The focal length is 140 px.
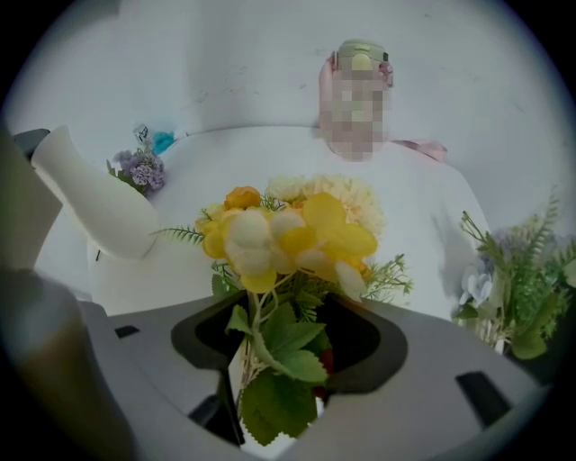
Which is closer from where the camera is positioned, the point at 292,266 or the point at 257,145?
the point at 292,266

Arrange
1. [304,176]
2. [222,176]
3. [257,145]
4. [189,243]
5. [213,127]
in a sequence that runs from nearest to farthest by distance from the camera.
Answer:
[189,243] < [304,176] < [222,176] < [257,145] < [213,127]

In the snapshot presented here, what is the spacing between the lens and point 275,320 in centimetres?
7.6

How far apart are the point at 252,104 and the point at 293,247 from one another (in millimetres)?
445

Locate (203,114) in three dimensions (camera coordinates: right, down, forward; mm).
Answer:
(-313, -416, 363)

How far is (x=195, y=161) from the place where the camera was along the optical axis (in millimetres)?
278

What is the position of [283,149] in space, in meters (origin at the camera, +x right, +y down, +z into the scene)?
(-0.012, -0.155, 0.247)

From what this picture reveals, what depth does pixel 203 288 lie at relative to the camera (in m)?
0.12

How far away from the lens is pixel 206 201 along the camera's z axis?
18.9 cm

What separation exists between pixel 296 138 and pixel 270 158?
9.9 cm

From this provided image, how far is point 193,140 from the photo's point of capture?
0.40 metres

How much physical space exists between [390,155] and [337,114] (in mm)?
139

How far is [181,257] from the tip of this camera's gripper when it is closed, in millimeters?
131

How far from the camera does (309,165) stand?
0.21 metres

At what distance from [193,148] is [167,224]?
318 millimetres

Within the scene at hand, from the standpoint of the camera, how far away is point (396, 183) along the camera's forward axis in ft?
0.57

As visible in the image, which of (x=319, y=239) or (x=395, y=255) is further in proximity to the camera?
(x=395, y=255)

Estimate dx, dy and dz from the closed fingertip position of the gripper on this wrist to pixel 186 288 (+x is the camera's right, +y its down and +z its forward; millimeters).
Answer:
(-103, 12, 13)

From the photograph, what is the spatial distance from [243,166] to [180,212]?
135mm

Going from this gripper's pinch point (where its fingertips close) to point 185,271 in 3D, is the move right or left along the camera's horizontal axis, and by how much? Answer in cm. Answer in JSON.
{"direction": "left", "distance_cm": 11.1}

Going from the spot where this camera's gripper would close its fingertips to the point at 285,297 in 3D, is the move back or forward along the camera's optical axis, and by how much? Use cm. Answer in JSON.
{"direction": "back", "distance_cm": 2.4}

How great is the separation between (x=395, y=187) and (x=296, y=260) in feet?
0.65

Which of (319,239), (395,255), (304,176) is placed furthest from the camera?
(304,176)

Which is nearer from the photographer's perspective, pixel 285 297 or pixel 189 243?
pixel 285 297

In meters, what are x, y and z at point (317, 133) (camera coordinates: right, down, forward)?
(0.067, -0.224, 0.281)

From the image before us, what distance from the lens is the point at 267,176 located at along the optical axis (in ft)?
0.66

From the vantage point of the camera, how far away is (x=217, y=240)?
0.08 meters
